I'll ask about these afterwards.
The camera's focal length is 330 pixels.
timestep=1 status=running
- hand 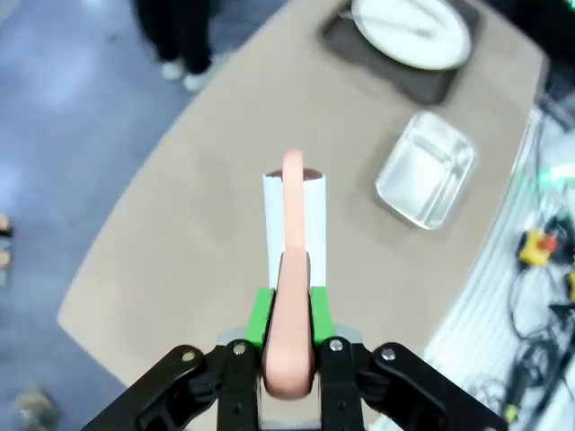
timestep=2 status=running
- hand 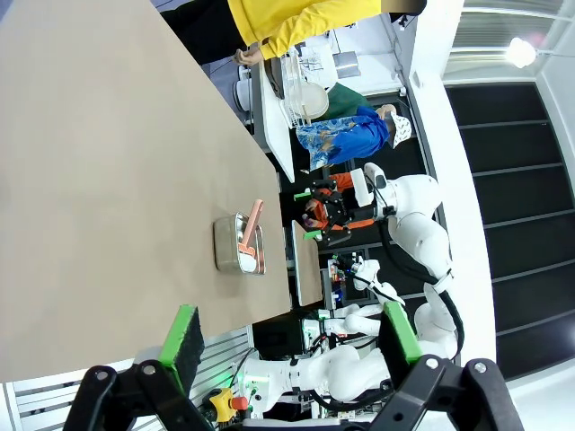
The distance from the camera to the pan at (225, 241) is 0.636 m.
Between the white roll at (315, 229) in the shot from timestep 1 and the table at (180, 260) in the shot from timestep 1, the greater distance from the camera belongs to the table.
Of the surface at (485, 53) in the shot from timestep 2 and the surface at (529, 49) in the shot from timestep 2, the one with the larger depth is the surface at (485, 53) in the shot from timestep 2.
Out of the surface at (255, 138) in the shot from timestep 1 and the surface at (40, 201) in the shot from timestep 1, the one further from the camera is the surface at (40, 201) in the shot from timestep 1.
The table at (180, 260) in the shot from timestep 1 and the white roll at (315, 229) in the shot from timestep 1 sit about 0.364 m from each other.
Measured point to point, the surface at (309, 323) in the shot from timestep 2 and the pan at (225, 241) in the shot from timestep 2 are 1.636 m apart.
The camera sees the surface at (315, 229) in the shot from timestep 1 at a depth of 0.215 m.
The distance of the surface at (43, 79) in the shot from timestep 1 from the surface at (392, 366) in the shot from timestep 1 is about 2.151 m.
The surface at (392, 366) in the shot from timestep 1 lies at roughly 0.095 m from the camera.
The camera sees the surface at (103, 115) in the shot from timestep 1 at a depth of 1.410 m.
